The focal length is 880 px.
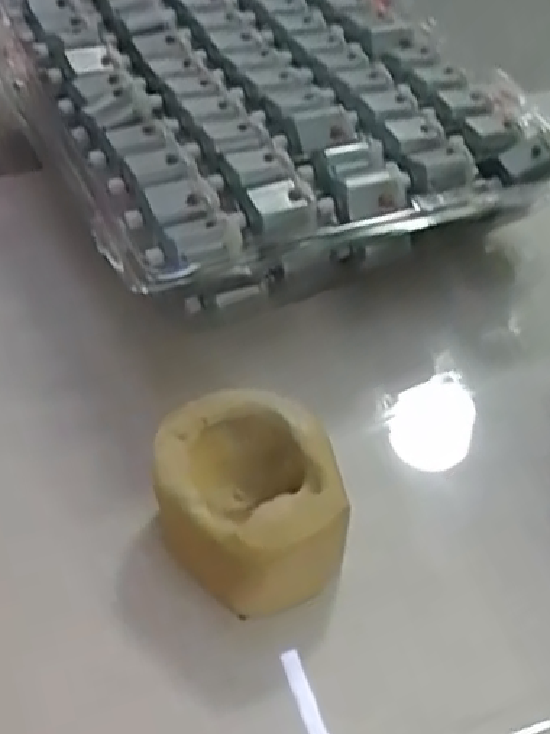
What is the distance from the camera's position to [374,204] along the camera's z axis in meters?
0.350

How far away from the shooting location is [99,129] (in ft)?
1.263

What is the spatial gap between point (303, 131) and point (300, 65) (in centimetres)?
7.1

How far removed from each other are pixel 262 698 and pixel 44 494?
0.119 meters

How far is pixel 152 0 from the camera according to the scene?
19.72 inches

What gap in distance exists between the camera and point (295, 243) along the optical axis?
1.141 feet

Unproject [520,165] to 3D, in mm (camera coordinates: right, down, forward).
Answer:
(104, -85, 374)

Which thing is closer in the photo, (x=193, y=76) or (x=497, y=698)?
(x=497, y=698)

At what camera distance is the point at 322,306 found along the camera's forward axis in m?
0.400

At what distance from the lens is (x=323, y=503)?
27.8cm

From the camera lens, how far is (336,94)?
1.345 feet

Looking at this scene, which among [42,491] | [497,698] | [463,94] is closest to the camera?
[497,698]

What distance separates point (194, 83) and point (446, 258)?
0.145 meters

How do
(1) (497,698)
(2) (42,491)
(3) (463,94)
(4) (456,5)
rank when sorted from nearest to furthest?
(1) (497,698) → (2) (42,491) → (3) (463,94) → (4) (456,5)

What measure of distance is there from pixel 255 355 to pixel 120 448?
0.317 ft

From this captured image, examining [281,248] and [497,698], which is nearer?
[497,698]

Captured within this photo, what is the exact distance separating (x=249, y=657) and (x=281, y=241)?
0.158 m

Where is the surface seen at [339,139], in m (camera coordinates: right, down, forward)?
(0.027, -0.094, 0.371)

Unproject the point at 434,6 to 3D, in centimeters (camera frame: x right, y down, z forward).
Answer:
(18.8, -42.0, 105.0)

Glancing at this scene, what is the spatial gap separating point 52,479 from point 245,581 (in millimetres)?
98

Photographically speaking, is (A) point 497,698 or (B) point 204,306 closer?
(A) point 497,698

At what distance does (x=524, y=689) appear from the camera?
265 millimetres

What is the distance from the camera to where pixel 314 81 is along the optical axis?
42.4cm
